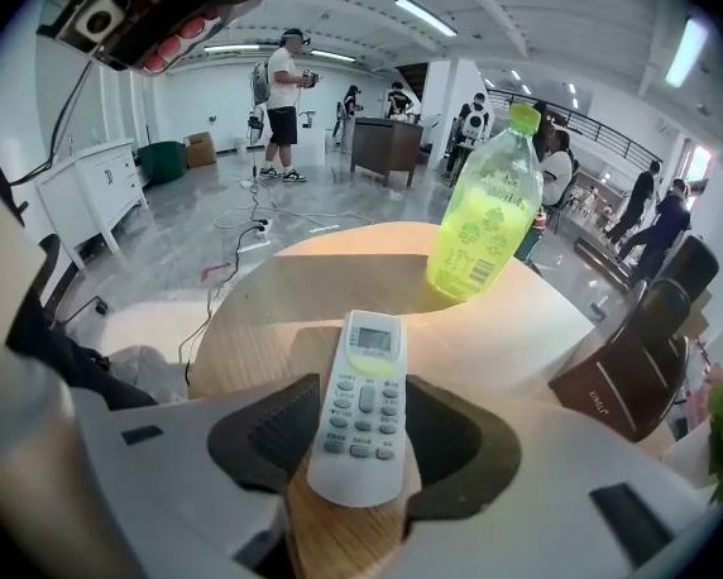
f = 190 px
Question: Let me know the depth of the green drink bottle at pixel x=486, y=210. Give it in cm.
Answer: 13.8 cm from the camera.

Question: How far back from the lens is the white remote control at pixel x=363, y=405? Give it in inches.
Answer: It's about 4.3 in away.

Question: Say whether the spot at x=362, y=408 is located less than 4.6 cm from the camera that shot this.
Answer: no

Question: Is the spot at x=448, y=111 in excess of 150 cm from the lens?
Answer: yes

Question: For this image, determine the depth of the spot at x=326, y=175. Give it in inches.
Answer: Roughly 87.8 in from the viewpoint.

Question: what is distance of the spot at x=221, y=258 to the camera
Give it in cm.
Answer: About 87.6 cm from the camera.

